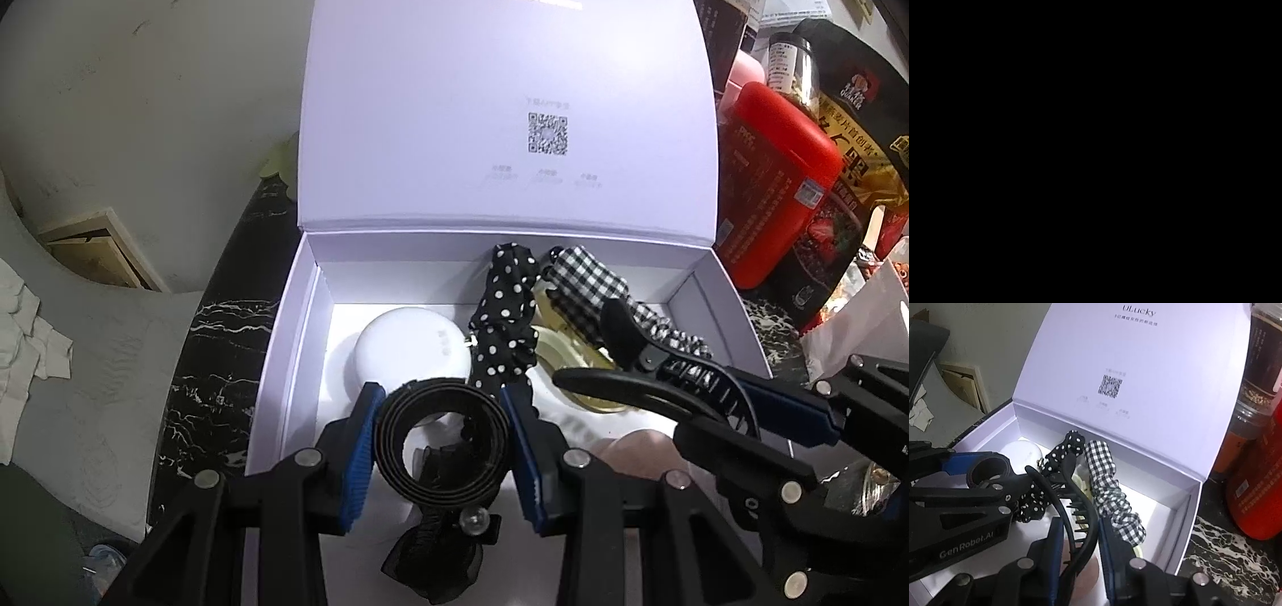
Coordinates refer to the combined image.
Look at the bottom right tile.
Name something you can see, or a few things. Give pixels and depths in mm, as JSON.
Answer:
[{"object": "box lid", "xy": [1136, 335], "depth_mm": 174}, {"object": "black hair clip", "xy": [1071, 505], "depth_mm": 138}]

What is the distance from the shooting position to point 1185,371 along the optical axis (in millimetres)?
162

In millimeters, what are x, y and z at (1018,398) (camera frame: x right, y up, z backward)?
(-88, 66, -225)

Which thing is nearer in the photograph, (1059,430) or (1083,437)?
(1083,437)

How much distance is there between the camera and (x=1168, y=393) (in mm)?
169

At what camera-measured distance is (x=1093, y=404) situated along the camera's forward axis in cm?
19.4

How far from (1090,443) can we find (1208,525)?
0.507 feet

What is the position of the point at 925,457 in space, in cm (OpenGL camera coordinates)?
(-12.4, 0.0, -11.7)

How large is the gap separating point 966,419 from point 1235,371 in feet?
2.769

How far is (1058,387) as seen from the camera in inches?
8.10

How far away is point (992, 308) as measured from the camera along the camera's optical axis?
0.447 m

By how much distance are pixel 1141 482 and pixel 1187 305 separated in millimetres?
188

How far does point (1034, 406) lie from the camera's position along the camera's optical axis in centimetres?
21.8

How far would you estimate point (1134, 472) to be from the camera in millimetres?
201

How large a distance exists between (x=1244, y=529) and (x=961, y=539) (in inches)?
10.10

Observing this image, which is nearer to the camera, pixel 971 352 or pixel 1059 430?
pixel 1059 430

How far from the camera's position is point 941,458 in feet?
0.434

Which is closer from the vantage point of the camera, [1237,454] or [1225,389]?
[1225,389]
